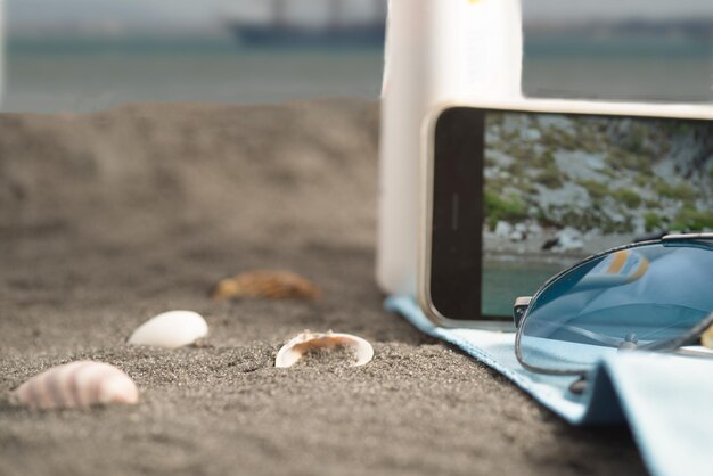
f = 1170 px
* **the broken spiral shell at [324, 344] estimated length:** 0.026 m
* **the white seashell at [78, 386] length:** 0.028 m
* **the white seashell at [78, 386] or the broken spiral shell at [324, 344] in front:** the white seashell
